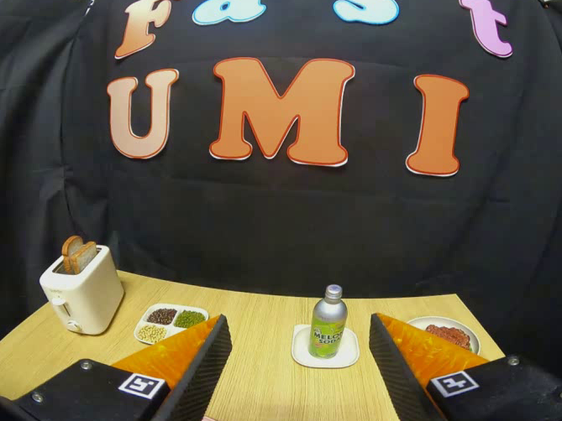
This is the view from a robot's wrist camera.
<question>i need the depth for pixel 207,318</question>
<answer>57.0 centimetres</answer>
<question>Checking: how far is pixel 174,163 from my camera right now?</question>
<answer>71.8 centimetres</answer>
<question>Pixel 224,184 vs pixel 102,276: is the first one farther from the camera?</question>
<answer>yep</answer>
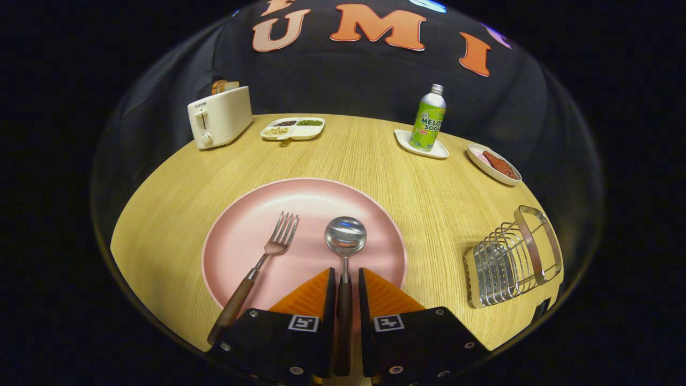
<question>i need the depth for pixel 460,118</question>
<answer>55.6 centimetres</answer>
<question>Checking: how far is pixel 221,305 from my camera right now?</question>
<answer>9.2 centimetres</answer>
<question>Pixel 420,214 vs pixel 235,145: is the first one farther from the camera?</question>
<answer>nope</answer>
